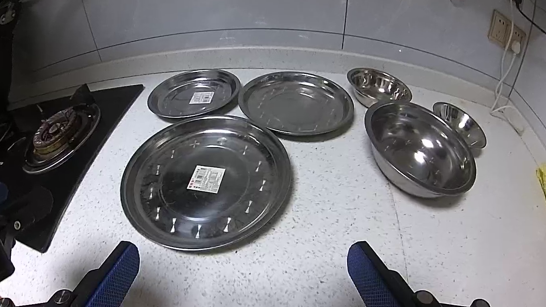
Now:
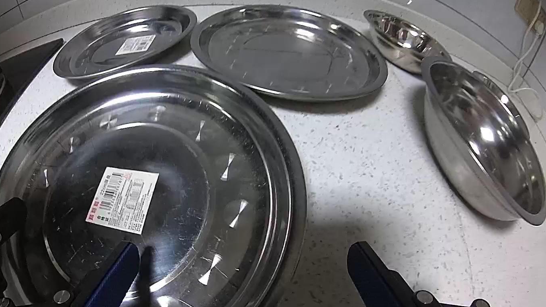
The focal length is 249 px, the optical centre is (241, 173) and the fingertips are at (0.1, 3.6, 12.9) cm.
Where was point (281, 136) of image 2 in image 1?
[284, 154]
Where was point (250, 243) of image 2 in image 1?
[266, 196]
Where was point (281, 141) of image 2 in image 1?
[284, 156]
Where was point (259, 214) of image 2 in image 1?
[271, 185]
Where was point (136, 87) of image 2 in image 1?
[209, 126]
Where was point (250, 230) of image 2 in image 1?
[267, 191]
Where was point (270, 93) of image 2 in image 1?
[281, 132]
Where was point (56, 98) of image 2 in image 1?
[156, 128]
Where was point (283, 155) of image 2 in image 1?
[284, 162]
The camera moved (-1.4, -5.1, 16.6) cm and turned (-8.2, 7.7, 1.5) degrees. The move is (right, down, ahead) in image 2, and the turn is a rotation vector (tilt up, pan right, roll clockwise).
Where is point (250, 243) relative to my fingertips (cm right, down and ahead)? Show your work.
Same point in image 1: (266, 196)
Lens distortion: small
Without the rotation = (266, 196) rotated by (8.2, -7.7, -1.5) degrees = (232, 160)
Disparity in y = 160 - 243 = -83 px
Pixels from centre = 160 - 173 = -13 px
Depth = (focal length × move down - pixels from centre × move ahead) / disparity = (249 × (-5.1) - (-13) × 16.6) / (-83) = (-1269.9 - (-215.8)) / (-83) = -1054.1 / (-83) = 12.7 cm
Right of the camera = (x - centre x) × depth / focal length = (250 - 241) × 12.7 / 249 = 0.5 cm
Down from the camera = (y - centre y) × depth / focal length = (243 - 173) × 12.7 / 249 = 3.6 cm
Offset = (right, down, depth) - fingertips = (0.5, 3.6, 12.7) - (0.1, 3.6, 12.9) = (0.4, 0.0, -0.2) cm
If I closed now, would that point be between the fingertips? yes
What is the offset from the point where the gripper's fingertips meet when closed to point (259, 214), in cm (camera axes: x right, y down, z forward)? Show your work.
Same point in image 1: (271, 185)
Lens distortion: small
Without the rotation = (271, 185) rotated by (8.2, -7.7, -1.5) degrees = (237, 149)
Disparity in y = 149 - 214 = -65 px
Pixels from centre = 149 - 173 = -24 px
Depth = (focal length × move down - pixels from centre × move ahead) / disparity = (249 × (-5.1) - (-24) × 16.6) / (-65) = (-1269.9 - (-398.4)) / (-65) = -871.5 / (-65) = 13.4 cm
Right of the camera = (x - centre x) × depth / focal length = (259 - 241) × 13.4 / 249 = 1.0 cm
Down from the camera = (y - centre y) × depth / focal length = (214 - 173) × 13.4 / 249 = 2.2 cm
Offset = (right, down, depth) - fingertips = (1.0, 2.2, 13.4) - (0.1, 3.6, 12.9) = (0.9, -1.4, 0.5) cm
If I closed now, would that point be between the fingertips? maybe
